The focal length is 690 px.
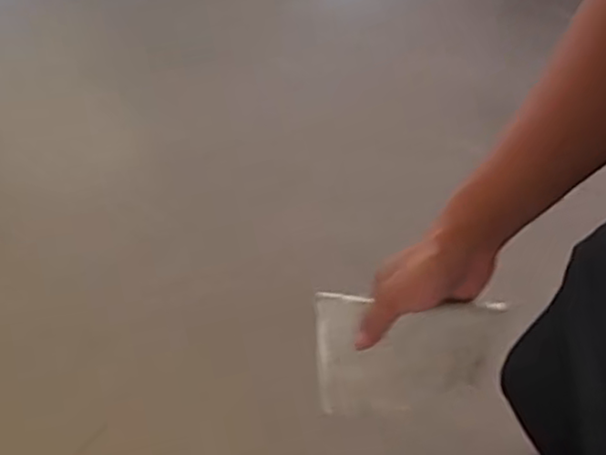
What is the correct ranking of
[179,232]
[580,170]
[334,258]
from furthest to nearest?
[334,258]
[179,232]
[580,170]

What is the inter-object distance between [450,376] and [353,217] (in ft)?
5.798

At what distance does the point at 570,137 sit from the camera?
507 millimetres

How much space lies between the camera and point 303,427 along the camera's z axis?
139.4cm

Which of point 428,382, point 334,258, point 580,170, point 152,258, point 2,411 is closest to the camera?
point 580,170

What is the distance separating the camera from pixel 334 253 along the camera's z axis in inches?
93.67

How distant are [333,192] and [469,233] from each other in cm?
189.9

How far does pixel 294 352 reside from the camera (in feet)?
4.758

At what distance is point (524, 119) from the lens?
50.8 centimetres

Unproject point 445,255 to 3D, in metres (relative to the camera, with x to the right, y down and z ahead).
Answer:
(0.109, 0.022, 0.530)

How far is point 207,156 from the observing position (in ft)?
7.502

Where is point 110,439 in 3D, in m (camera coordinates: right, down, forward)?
(-0.373, 0.412, 1.330)

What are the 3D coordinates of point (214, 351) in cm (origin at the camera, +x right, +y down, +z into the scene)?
(-18.6, 26.0, 144.2)

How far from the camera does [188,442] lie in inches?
53.40

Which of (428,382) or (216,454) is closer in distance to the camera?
(428,382)

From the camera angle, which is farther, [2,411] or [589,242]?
[2,411]

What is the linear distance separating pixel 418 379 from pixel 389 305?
0.117 m

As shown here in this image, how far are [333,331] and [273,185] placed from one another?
5.799ft

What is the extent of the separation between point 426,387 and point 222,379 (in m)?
0.857

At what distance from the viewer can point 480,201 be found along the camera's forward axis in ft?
1.724

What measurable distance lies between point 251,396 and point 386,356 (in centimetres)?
85.2

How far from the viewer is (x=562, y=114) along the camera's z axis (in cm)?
50.2

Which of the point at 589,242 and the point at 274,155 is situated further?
the point at 274,155
